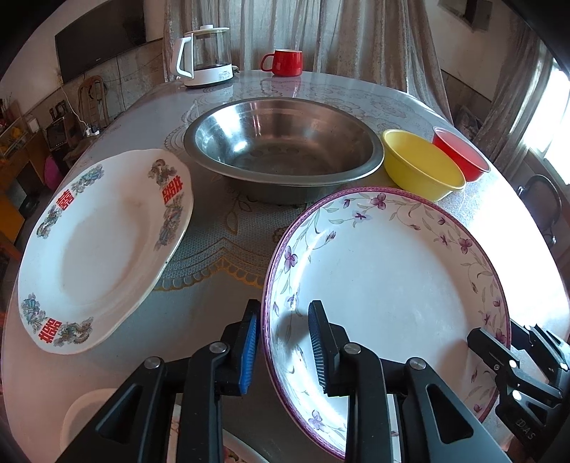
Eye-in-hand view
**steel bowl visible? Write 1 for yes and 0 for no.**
1

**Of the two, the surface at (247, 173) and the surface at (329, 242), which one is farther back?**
surface at (329, 242)

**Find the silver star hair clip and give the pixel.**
Silver star hair clip not visible.

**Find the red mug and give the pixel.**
(285, 62)

